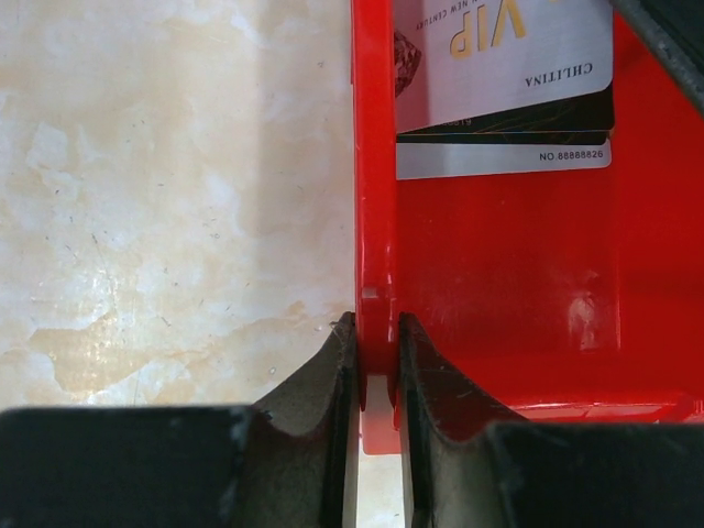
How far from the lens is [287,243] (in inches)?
7.50

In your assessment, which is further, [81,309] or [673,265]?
[81,309]

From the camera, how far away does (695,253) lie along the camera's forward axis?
14.7 cm

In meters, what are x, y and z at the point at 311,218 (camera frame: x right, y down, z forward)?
(-0.016, -0.018, 0.191)

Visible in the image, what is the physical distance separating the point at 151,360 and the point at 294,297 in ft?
0.19

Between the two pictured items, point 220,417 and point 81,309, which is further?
point 81,309

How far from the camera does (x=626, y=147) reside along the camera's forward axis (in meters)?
0.17

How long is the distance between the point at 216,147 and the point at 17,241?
81 millimetres

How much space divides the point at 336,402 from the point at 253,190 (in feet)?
0.41

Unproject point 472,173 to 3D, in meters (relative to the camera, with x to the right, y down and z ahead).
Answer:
(0.047, -0.035, 0.181)

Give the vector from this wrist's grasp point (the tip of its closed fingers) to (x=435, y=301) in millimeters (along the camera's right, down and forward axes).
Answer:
(25, -4, 42)

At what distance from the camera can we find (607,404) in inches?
5.94

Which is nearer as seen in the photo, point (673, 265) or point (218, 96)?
point (673, 265)

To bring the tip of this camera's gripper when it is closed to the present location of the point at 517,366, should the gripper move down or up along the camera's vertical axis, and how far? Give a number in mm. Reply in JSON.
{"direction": "down", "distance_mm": 21}

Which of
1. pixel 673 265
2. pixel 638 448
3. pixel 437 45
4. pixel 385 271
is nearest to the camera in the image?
pixel 638 448

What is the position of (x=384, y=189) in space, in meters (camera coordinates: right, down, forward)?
(0.008, -0.018, 0.118)

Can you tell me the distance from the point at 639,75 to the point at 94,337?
22.5 cm

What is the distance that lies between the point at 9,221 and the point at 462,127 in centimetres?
17.3

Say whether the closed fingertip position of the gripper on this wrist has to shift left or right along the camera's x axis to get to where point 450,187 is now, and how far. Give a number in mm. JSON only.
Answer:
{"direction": "right", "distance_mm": 31}

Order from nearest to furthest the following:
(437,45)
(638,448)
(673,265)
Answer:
(638,448), (673,265), (437,45)

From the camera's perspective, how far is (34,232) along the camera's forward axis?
18.4 centimetres

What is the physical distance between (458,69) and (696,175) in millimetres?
90

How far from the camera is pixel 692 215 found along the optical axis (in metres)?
0.15

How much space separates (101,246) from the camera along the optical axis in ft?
0.61

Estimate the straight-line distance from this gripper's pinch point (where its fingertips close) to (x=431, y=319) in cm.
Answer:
4.8

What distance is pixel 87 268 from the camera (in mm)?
185

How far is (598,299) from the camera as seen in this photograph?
185 mm
